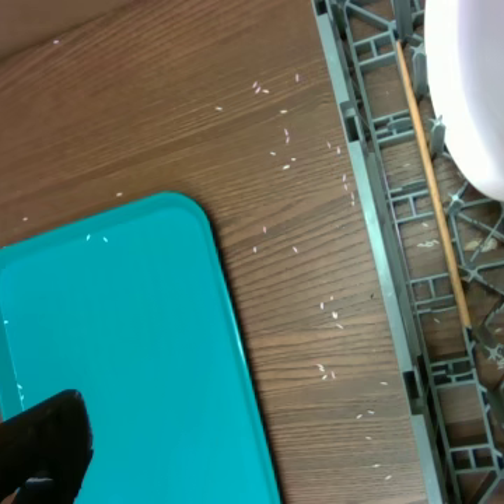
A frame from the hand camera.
Which way, and how far, should the hand shift sideways to be centered on the teal tray near x=109, y=321?
A) right 20.9 cm
B) left 20.9 cm
B

Measured only along the gripper's pointing direction, how far away from the fingertips is the wooden stick near x=402, y=65?
A) 73.8 cm
B) 33.7 cm
C) 161.4 cm
B

If the jaws kept going straight ahead, would they pass within 4.7 cm of the wooden stick near x=402, y=65?
A) No
B) Yes
A

How far forward until the jaws are level with the teal tray near x=109, y=321?
A) 9.6 cm
B) 33.3 cm
C) 17.8 cm
D) 62.1 cm
B

